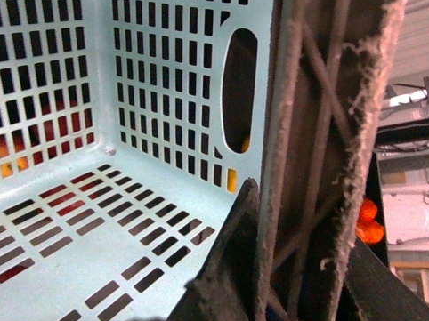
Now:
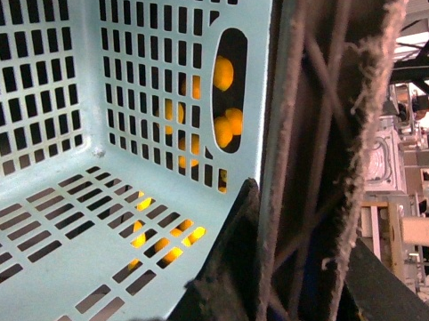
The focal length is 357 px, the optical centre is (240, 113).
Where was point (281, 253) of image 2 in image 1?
on the gripper
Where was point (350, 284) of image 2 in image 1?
on the gripper
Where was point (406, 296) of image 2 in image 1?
on the gripper
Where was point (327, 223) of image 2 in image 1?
on the gripper
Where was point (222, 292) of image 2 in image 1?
on the gripper
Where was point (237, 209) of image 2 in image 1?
on the gripper
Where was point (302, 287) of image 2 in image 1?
on the gripper
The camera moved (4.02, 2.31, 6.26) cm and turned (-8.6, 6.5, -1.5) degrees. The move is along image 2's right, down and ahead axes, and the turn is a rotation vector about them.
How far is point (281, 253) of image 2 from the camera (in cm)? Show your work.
In image 1: it moves with the camera, so can't triangulate
Depth ≈ 6.6 cm
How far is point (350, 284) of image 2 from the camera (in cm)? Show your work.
In image 1: it moves with the camera, so can't triangulate
Depth ≈ 6.5 cm
